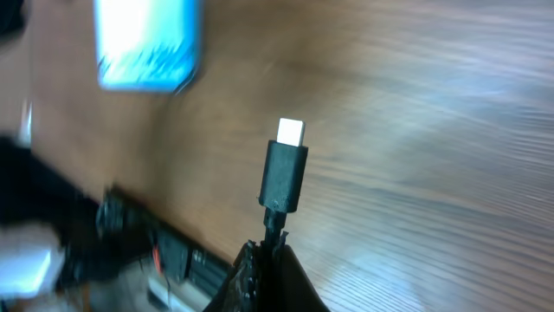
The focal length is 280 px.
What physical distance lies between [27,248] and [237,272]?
0.359 metres

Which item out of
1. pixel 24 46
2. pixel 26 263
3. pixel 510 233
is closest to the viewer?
pixel 510 233

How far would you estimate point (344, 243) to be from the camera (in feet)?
1.043

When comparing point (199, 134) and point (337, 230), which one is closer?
point (337, 230)

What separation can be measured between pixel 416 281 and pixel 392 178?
0.107 meters

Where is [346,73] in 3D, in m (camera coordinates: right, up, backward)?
(0.077, 0.086, -0.298)

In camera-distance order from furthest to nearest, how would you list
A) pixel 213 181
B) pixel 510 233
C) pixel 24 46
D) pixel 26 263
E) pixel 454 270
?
pixel 24 46, pixel 213 181, pixel 26 263, pixel 454 270, pixel 510 233

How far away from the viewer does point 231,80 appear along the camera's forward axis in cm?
37.7

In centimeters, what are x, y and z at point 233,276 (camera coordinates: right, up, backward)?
(-1.0, -3.0, -7.0)

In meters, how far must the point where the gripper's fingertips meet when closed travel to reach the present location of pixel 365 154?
0.226

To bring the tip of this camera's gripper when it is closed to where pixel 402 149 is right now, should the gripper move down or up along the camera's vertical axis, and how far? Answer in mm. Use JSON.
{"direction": "up", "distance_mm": 40}

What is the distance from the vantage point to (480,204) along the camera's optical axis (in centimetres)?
24.8

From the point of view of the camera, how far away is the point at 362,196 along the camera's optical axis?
0.991 feet

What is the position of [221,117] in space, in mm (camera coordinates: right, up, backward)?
(-74, 52, -392)

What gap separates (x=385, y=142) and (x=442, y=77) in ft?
0.253

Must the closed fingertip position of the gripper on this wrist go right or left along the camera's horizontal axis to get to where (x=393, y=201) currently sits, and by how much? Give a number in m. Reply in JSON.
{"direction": "right", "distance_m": 0.122}

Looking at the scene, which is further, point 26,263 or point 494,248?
point 26,263

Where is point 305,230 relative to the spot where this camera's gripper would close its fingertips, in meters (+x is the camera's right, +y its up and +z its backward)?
(0.037, -0.057, -0.247)

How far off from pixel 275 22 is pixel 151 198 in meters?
0.357

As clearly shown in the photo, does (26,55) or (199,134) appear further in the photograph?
(26,55)

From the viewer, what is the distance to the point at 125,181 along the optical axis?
533 mm

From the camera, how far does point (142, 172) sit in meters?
0.501

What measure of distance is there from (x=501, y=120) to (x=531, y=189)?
2.40 inches

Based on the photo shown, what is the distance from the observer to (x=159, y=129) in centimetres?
46.4

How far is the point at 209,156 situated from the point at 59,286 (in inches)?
9.50

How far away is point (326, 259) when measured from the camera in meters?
0.331

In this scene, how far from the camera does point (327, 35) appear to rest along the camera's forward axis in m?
0.304
